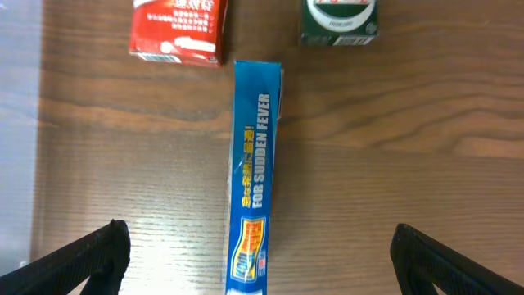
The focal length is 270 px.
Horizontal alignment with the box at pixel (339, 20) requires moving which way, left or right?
right

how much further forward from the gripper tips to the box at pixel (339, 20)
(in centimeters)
16.4 cm

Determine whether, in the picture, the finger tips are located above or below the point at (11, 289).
above

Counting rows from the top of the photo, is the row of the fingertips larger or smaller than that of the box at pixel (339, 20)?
larger

